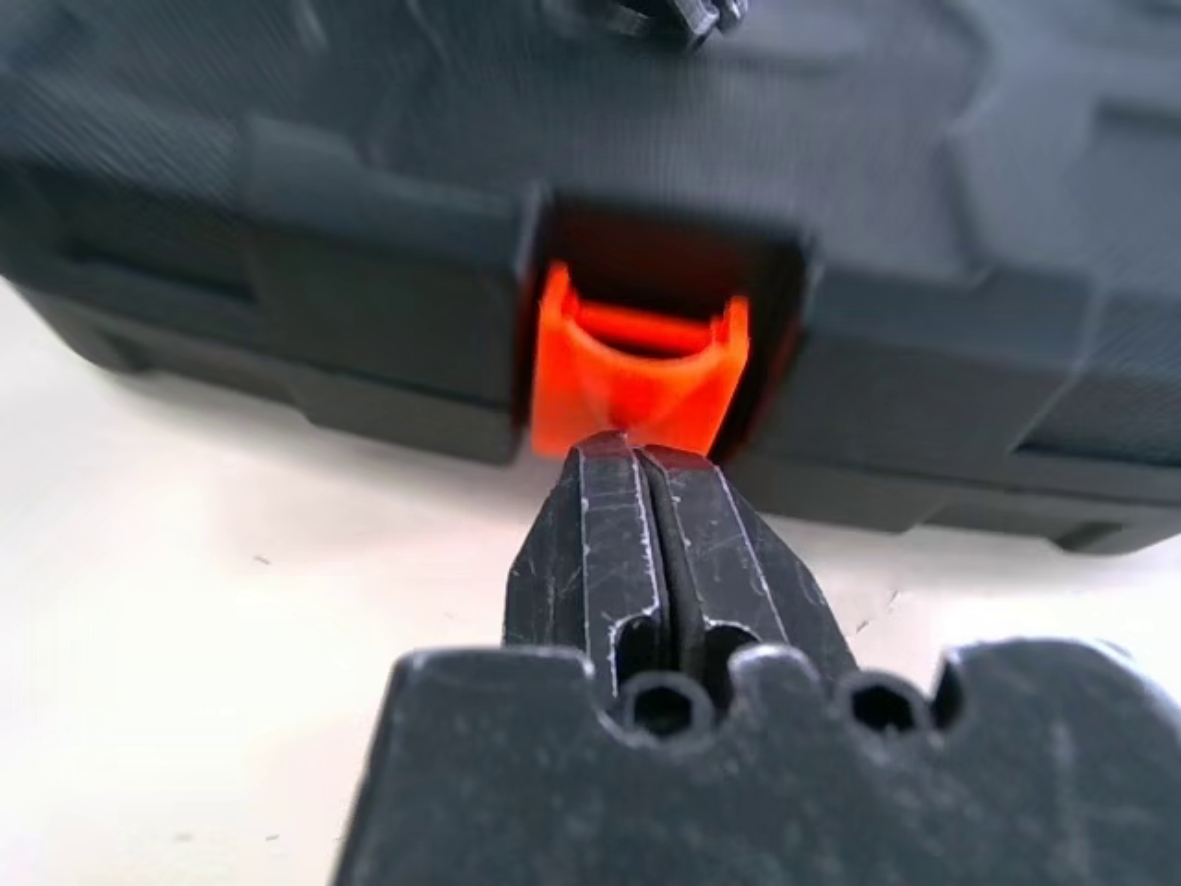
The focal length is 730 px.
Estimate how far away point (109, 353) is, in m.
0.134
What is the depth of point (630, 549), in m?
0.068
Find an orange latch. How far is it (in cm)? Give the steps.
Pixel: (641, 381)
Opposite edges: (533, 356), (740, 379)
Size in pixels = √((740 - 533)² + (379 - 356)²) = 208 px
Actual size ≈ 2.7 cm
Depth = focal length × actual size / size in pixels = 730 × 2.7 / 208 = 9.5 cm
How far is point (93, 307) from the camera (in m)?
0.114
